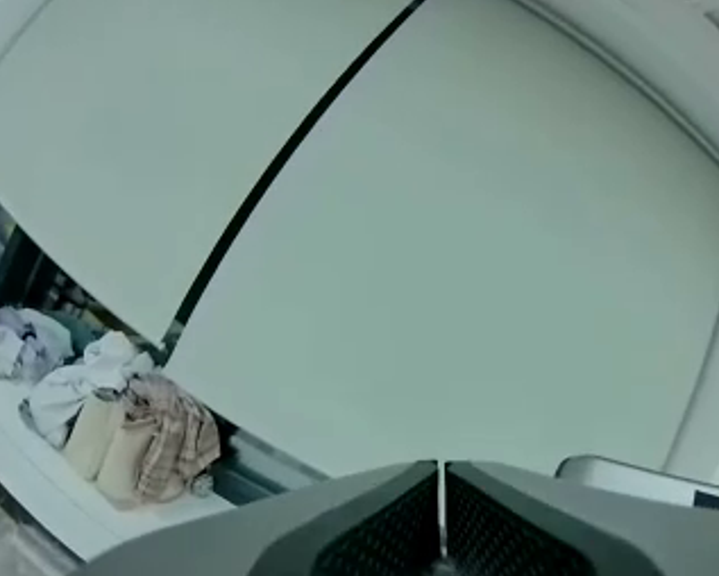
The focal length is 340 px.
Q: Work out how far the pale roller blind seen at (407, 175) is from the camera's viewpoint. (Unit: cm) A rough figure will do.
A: 105 cm from the camera.
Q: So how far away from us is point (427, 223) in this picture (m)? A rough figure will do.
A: 1.03 m or so.
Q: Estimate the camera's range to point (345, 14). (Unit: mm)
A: Close to 1132 mm.
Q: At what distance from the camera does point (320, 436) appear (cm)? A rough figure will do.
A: Maybe 98 cm.
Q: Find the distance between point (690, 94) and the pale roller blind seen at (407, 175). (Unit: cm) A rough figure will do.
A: Around 135 cm.
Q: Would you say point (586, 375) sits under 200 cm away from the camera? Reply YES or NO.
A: YES
